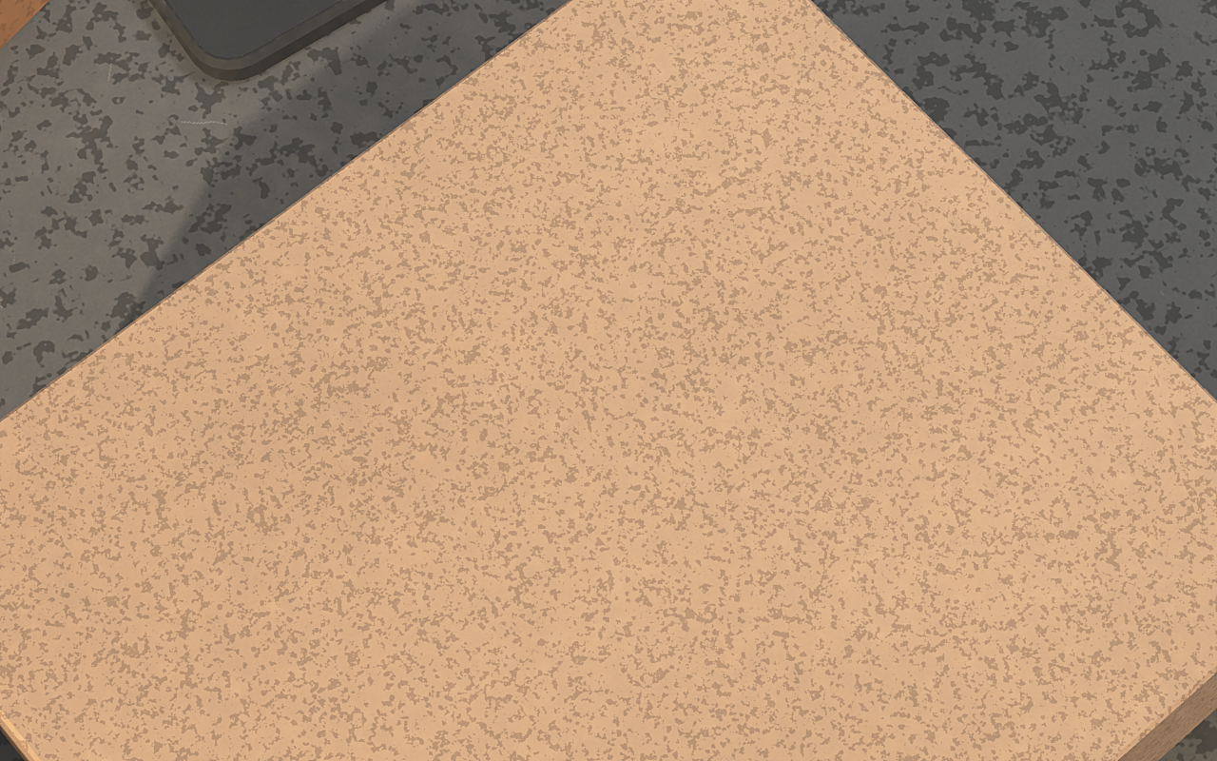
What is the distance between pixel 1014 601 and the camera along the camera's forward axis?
1.596ft

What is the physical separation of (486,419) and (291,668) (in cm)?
5.7

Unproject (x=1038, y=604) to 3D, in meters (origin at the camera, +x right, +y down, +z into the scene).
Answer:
(0.075, 0.039, 0.486)

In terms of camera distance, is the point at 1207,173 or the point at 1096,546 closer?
the point at 1096,546

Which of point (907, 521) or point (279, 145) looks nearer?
point (907, 521)

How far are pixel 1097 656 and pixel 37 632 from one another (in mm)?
184

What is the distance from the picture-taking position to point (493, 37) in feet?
2.006

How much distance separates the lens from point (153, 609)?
19.06 inches

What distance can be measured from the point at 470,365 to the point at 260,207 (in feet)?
0.360

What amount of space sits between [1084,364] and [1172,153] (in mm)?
114

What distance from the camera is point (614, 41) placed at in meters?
0.529

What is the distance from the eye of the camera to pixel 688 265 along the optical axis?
511 mm

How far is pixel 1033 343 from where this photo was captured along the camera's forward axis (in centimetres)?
50.6

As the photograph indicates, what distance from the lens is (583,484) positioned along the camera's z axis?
49.4 cm

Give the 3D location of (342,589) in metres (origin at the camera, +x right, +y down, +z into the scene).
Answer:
(-0.047, 0.037, 0.486)

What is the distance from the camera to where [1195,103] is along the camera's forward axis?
60.7cm

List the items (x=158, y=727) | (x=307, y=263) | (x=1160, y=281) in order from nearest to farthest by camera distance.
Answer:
(x=158, y=727) < (x=307, y=263) < (x=1160, y=281)

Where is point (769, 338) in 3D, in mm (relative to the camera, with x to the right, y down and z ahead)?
(29, -8, 505)

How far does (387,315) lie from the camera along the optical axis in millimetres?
506

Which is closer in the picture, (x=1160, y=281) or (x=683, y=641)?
(x=683, y=641)

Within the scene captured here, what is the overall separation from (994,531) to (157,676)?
149 mm

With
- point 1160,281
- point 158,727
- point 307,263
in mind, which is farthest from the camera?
point 1160,281

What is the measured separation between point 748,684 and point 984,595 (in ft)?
0.147
